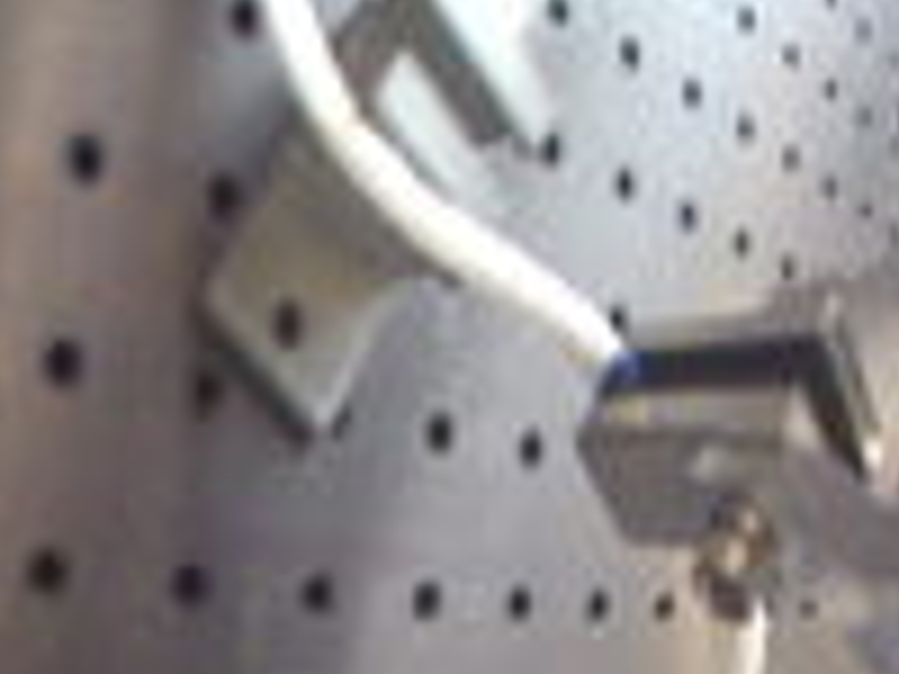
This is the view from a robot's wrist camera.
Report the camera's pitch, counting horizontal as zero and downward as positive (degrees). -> 51
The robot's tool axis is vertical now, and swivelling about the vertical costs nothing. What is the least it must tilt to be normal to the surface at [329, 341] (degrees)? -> 2
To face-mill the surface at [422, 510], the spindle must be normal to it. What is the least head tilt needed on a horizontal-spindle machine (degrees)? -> 90
